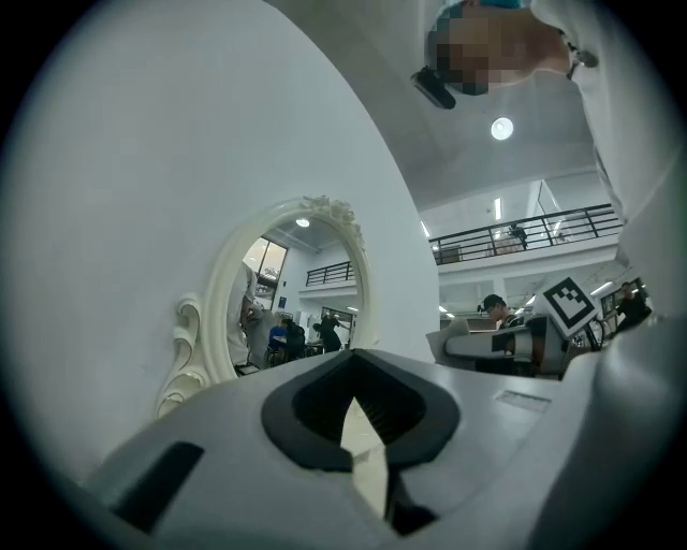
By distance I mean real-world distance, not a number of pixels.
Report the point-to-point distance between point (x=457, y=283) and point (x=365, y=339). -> approx. 3329mm
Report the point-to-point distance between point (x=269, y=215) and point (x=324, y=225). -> approx. 206mm
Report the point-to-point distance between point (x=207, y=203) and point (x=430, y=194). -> approx. 4983mm
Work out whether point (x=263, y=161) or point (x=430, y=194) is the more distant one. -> point (x=430, y=194)
